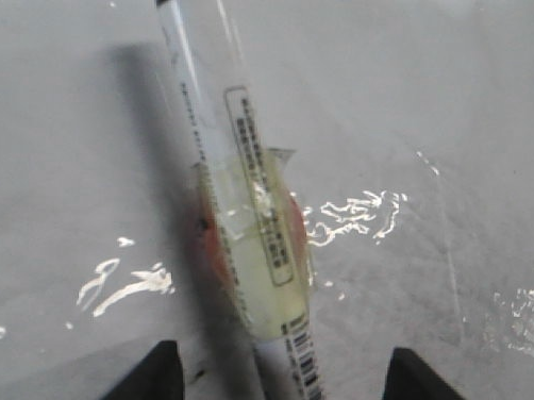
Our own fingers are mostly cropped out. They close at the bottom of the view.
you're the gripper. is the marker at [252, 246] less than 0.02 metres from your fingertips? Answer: No.
